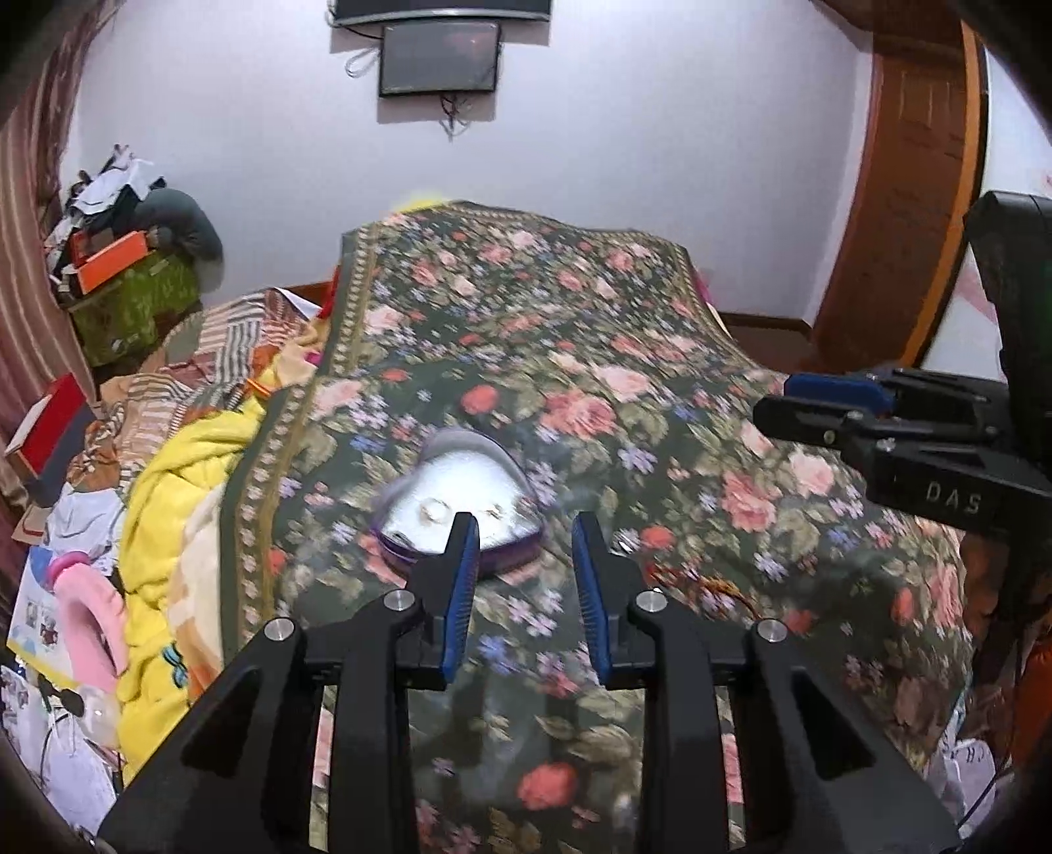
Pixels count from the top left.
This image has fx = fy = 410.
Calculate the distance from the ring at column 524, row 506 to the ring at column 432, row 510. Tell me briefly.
Around 5.4 centimeters.
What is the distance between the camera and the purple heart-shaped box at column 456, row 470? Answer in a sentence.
That's 25.5 centimeters.
